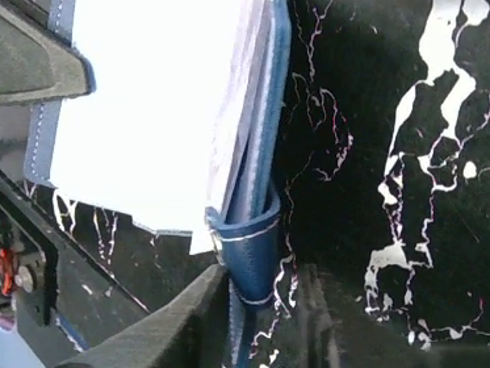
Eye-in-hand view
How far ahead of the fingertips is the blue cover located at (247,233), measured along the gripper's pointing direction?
Around 0.8 centimetres.

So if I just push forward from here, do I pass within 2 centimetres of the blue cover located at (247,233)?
Yep.

